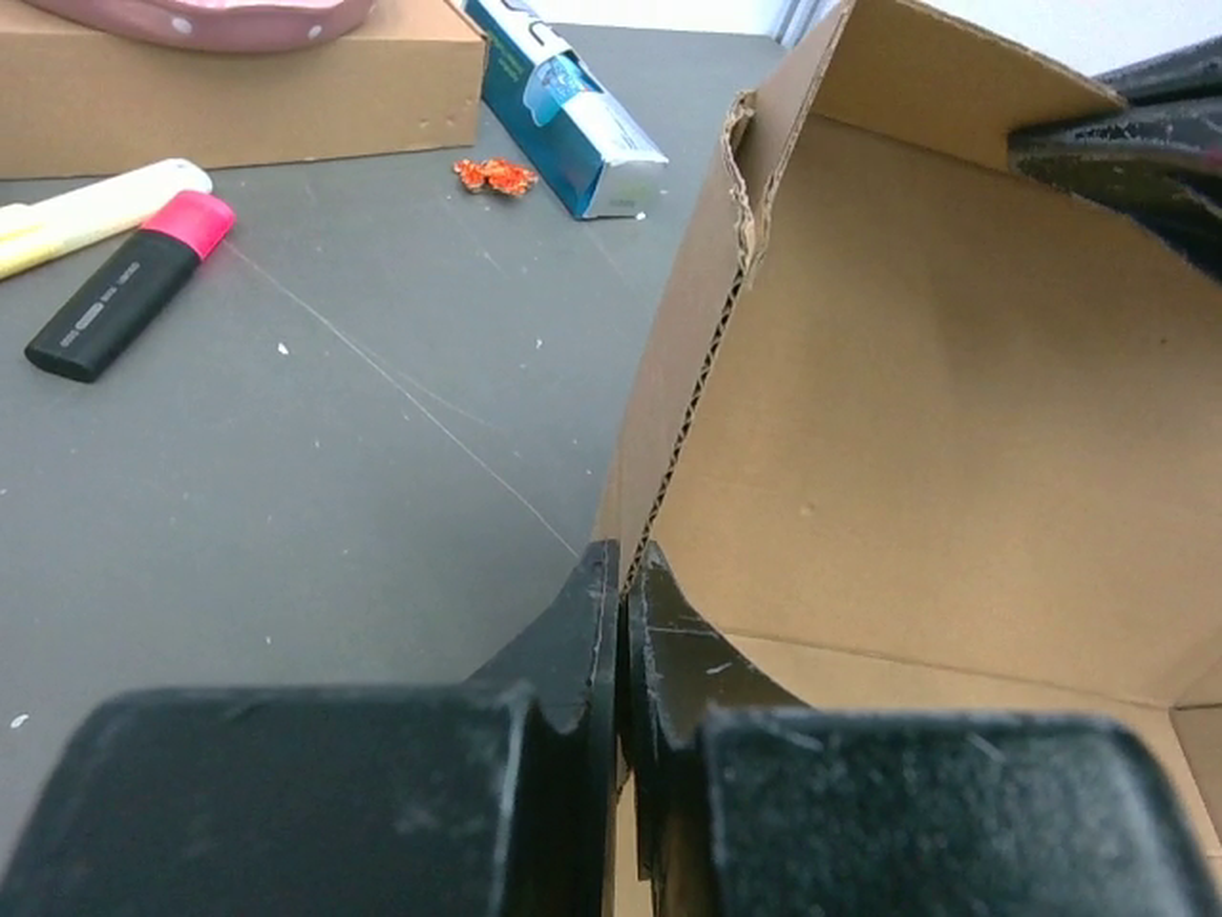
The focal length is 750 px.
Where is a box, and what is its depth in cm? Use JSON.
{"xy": [96, 104], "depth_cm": 31.4}
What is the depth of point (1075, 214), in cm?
18.8
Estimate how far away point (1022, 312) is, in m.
0.20
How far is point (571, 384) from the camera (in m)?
0.35
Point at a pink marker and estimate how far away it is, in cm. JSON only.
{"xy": [138, 281], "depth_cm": 28.7}
